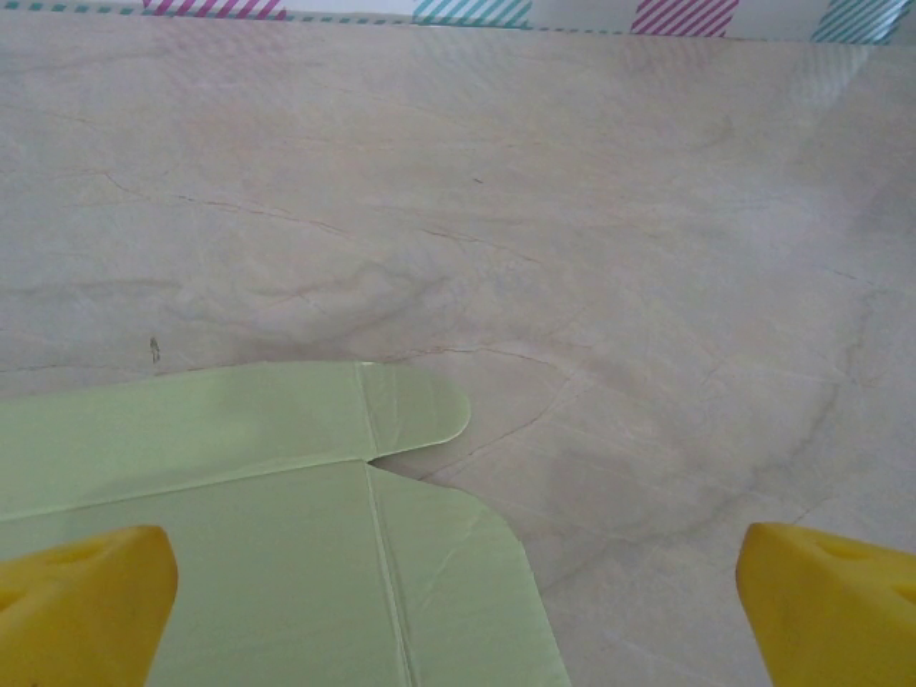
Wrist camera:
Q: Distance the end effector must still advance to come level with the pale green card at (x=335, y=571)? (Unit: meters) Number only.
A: 0.036
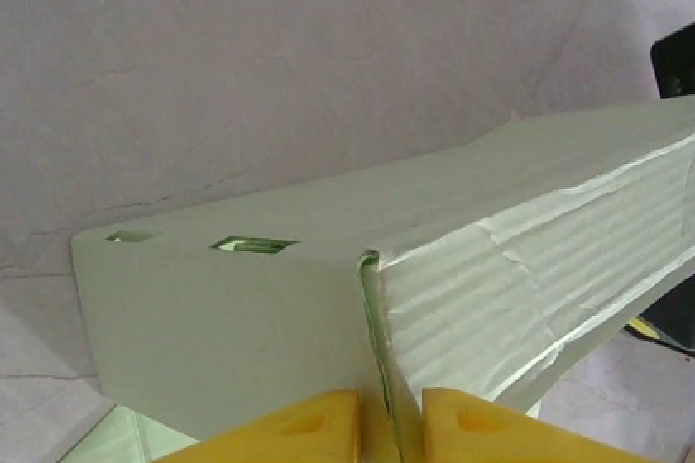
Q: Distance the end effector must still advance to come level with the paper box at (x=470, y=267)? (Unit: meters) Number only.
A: 0.020
